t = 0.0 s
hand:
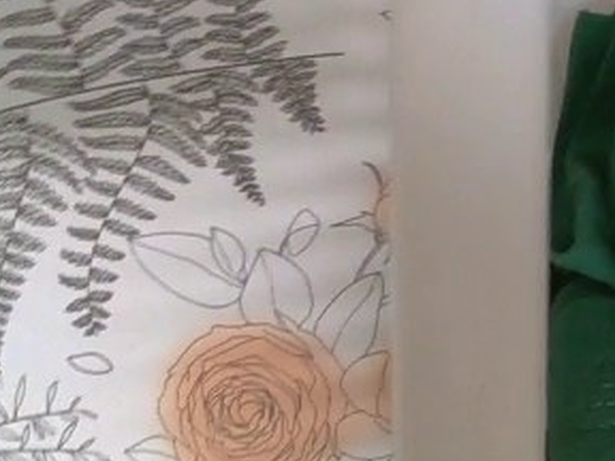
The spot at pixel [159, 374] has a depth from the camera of 17.9 centimetres.
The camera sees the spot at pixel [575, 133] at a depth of 15.7 centimetres.
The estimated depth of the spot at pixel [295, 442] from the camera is 17.9 centimetres.
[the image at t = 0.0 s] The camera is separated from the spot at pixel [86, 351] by 17.9 centimetres.
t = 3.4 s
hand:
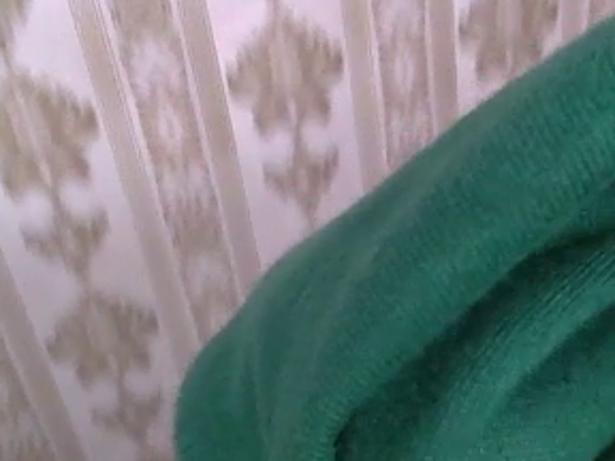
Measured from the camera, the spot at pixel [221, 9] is 45.2 centimetres away.
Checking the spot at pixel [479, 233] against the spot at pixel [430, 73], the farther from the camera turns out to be the spot at pixel [430, 73].
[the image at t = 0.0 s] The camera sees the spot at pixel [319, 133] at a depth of 17.4 centimetres.
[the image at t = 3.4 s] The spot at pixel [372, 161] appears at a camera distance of 51.9 centimetres.
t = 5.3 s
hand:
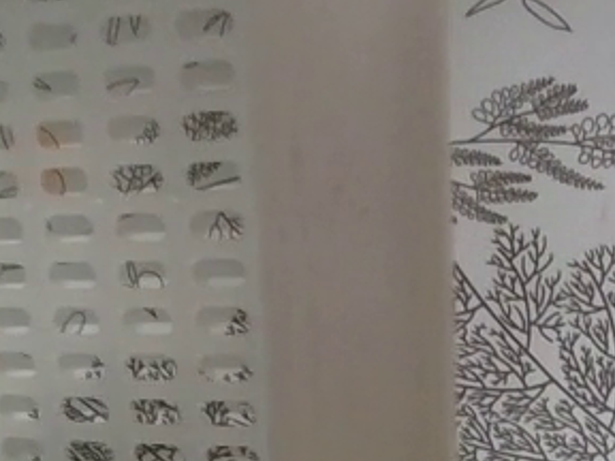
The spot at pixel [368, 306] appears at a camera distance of 6.0 centimetres.
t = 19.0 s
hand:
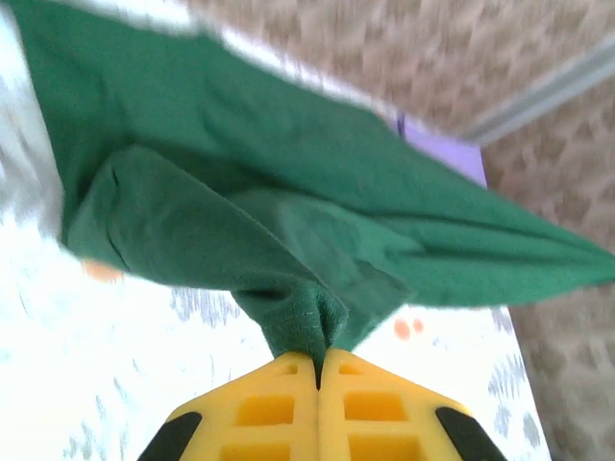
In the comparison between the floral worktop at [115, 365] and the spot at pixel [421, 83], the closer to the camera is the floral worktop at [115, 365].
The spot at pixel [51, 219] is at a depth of 33.6 centimetres.
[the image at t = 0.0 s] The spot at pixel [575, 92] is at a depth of 16.0 centimetres.
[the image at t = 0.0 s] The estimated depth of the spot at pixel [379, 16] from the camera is 17.2 centimetres.
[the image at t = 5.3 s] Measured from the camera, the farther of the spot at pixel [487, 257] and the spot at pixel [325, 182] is the spot at pixel [487, 257].
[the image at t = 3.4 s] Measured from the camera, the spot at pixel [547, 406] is 9.4 centimetres away.
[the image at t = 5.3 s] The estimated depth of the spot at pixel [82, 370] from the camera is 17.1 centimetres.
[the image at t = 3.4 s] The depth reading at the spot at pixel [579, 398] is 9.6 centimetres.
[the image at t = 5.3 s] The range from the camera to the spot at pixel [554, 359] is 15.7 centimetres.
